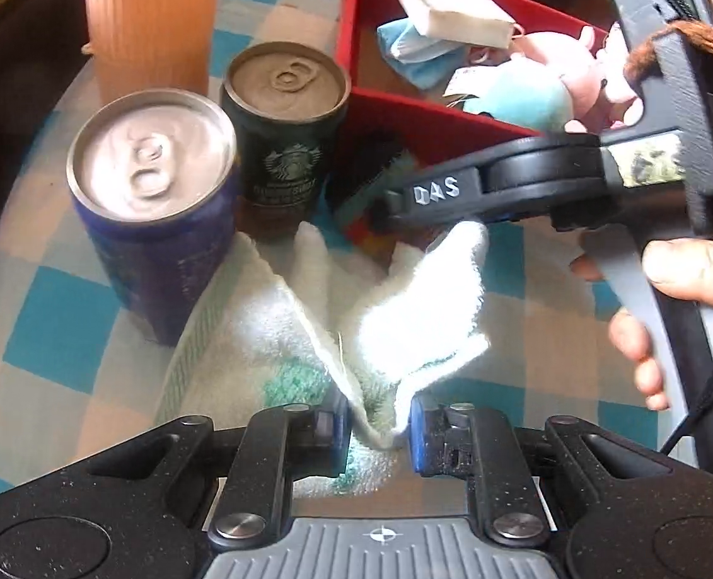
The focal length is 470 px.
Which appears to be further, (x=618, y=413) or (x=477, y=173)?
(x=618, y=413)

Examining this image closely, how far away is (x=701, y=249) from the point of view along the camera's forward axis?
0.108m

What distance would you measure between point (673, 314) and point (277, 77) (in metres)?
0.171

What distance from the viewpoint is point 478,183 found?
0.140 meters

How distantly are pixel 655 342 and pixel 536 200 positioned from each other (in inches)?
2.42

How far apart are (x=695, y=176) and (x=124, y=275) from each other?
0.559 feet

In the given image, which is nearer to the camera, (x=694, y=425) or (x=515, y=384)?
(x=694, y=425)

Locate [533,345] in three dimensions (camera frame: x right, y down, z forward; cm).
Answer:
(10.1, 3.3, 25.7)

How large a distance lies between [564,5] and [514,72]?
629 millimetres

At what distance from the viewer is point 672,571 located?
43 mm

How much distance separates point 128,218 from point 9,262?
151mm

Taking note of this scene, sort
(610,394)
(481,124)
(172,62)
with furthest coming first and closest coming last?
1. (610,394)
2. (481,124)
3. (172,62)

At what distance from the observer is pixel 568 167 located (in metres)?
0.121

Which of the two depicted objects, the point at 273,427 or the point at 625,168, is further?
the point at 625,168

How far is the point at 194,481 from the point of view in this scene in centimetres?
8.0

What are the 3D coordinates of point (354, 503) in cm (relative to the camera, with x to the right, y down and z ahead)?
(-0.2, 9.7, 19.7)

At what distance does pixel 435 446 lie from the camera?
100 mm

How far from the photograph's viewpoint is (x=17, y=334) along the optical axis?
0.189m

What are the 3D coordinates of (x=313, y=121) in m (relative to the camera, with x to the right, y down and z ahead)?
(-0.017, -0.065, 0.173)

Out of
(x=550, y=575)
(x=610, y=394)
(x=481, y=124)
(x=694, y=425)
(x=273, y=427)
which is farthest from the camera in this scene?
(x=610, y=394)

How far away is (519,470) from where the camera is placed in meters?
0.074

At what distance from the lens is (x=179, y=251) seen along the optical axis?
134 mm

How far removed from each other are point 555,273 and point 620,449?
221 millimetres
